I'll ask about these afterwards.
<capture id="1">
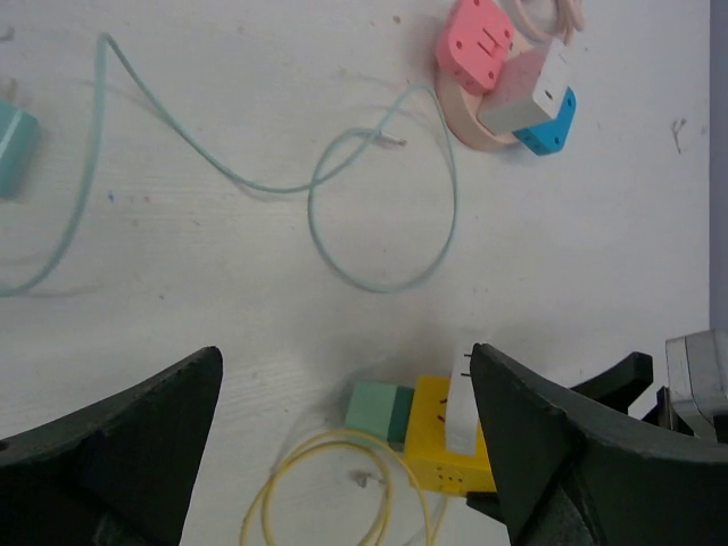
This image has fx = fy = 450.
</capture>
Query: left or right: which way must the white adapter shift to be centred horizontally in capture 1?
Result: left
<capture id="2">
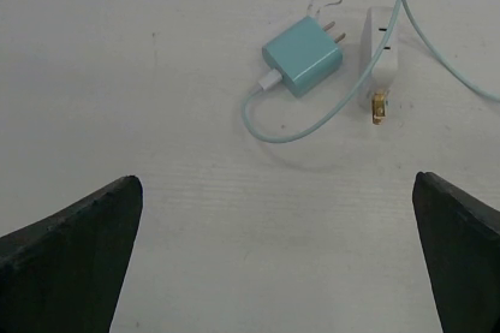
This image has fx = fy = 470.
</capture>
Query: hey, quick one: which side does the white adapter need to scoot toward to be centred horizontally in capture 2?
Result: left
